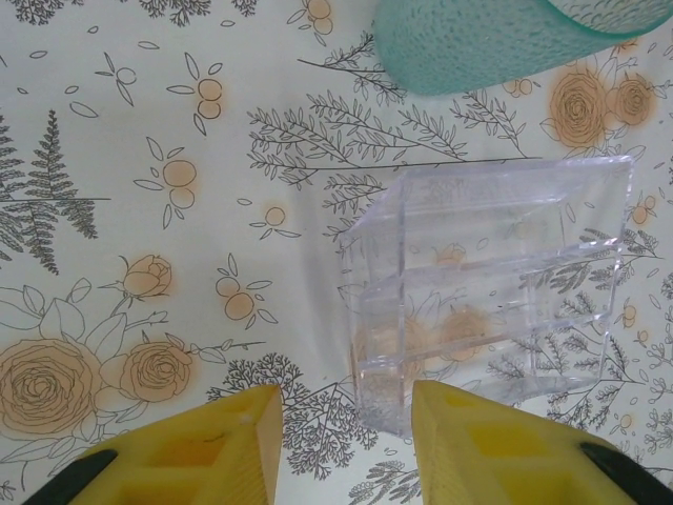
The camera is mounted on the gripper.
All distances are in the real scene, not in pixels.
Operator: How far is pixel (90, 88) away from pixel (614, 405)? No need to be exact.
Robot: 33 centimetres.
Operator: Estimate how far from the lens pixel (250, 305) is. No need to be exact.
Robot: 18 centimetres.
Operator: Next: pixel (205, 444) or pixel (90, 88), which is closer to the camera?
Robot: Pixel (205, 444).
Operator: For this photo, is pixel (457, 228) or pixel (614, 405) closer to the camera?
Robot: Pixel (457, 228).
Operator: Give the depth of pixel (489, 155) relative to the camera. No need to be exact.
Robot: 21 centimetres.
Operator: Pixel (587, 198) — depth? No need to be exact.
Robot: 23 centimetres.
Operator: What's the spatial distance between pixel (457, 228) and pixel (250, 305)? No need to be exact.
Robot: 11 centimetres.
